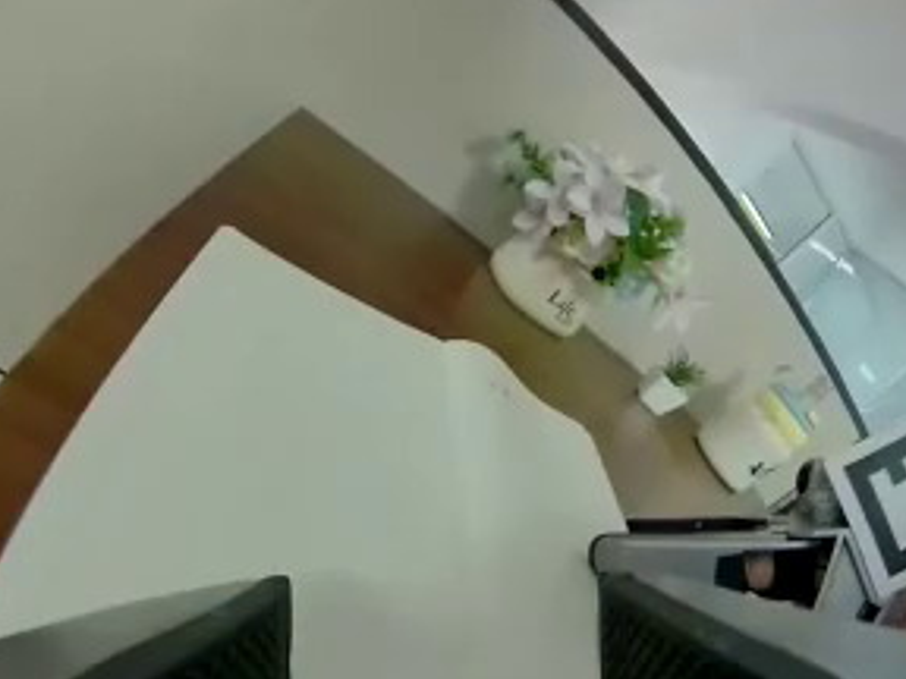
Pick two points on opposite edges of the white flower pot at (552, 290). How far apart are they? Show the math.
Actual size ≈ 12.0 cm
Edges: (492, 255), (589, 313)
Size in pixels = √((589 − 492)² + (313 − 255)²) = 113 px
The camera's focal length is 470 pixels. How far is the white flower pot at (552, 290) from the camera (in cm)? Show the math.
Depth = focal length × actual size / size in pixels = 470 × 12.0 / 113 = 49.9 cm
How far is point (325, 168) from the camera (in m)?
0.385
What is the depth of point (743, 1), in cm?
292.9
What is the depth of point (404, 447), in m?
0.201
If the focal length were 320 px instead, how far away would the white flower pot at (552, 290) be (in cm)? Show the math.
Depth = focal length × actual size / size in pixels = 320 × 12.0 / 113 = 34.0 cm
